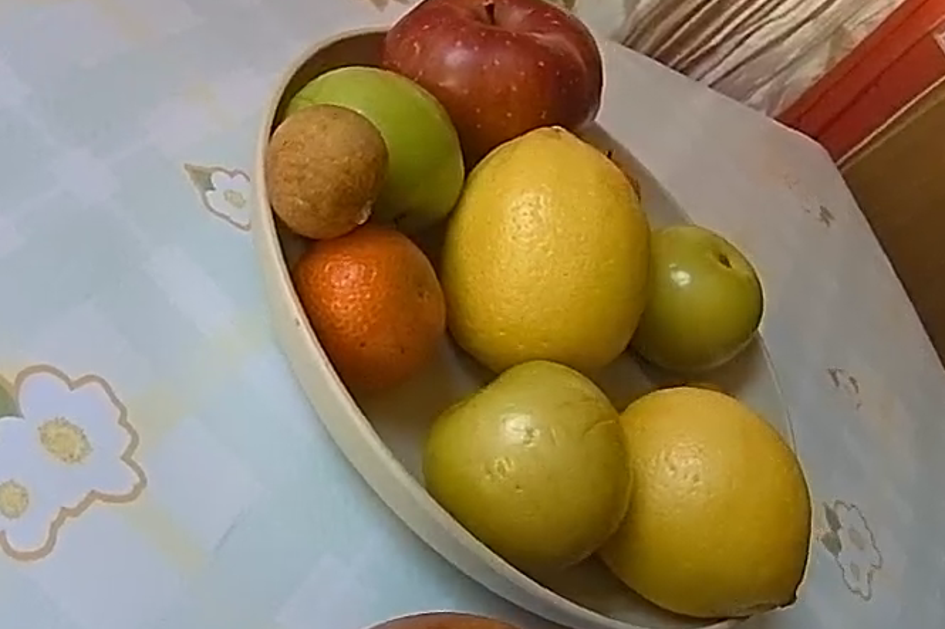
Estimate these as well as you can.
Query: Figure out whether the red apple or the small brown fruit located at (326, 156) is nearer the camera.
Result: the small brown fruit
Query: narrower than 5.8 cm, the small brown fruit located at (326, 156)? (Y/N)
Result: Y
